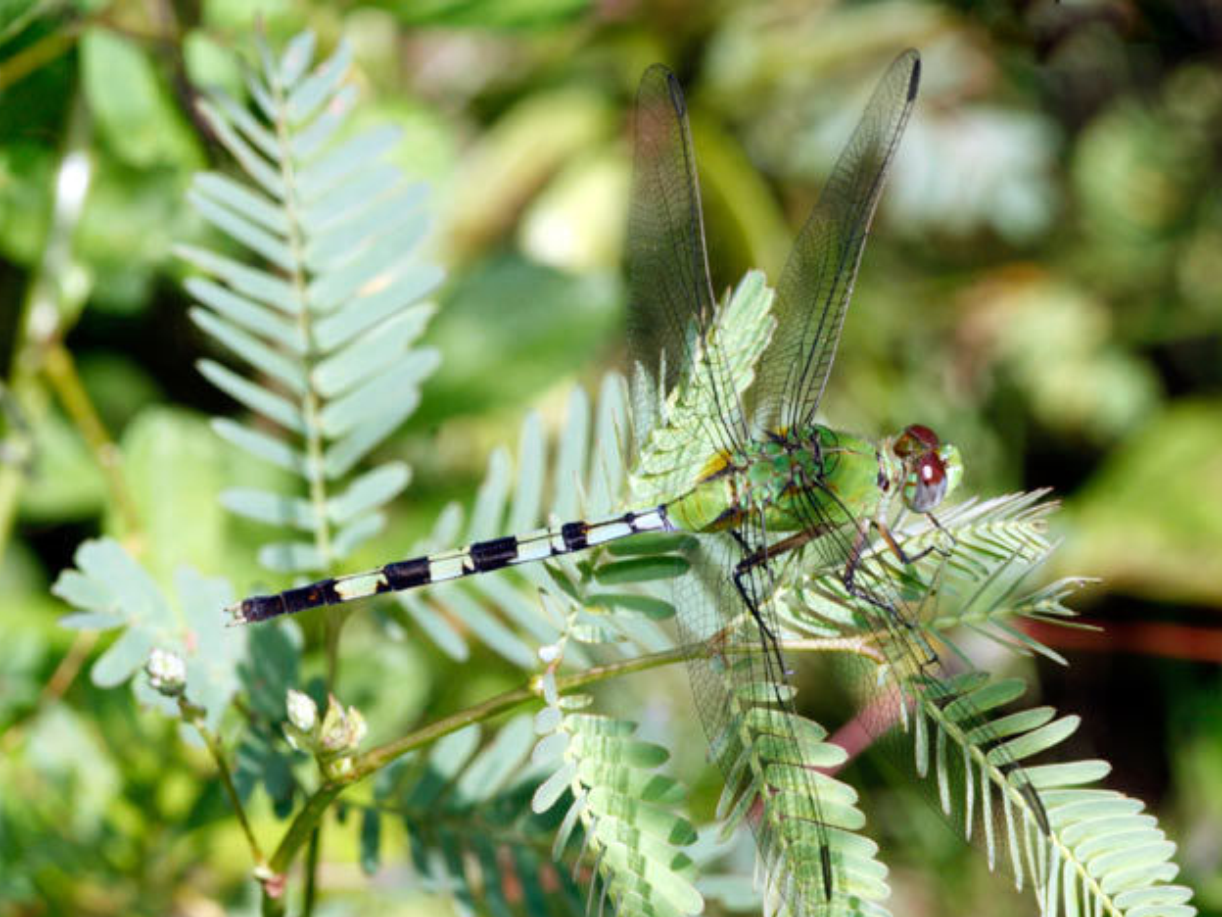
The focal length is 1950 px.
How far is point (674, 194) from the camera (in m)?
0.13
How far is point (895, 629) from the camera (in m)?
0.10
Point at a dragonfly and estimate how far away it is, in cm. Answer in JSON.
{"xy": [749, 475], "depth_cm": 11.8}
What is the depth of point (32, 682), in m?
0.14
